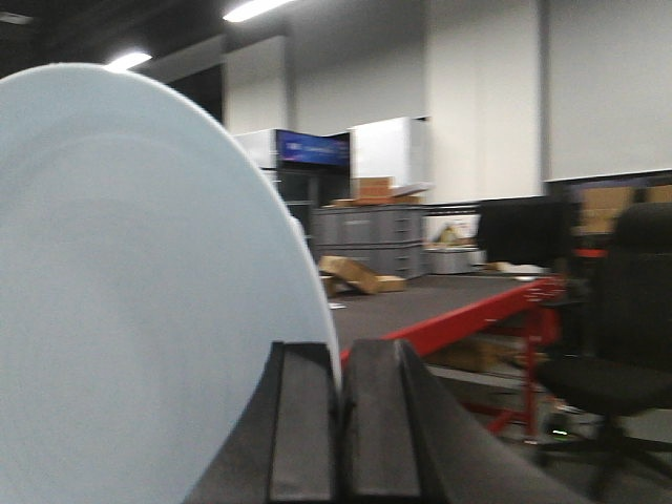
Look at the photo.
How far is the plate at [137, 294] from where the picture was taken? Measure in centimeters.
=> Looks like 16.6 cm.
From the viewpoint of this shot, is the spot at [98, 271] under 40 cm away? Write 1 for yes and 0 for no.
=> 1
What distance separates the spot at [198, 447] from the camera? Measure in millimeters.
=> It's about 155 mm away.
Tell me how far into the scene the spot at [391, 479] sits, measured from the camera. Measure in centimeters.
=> The depth is 7.7 cm.
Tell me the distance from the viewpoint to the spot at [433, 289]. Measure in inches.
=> 82.8 in from the camera.
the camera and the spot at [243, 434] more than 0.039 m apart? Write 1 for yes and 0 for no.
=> 1
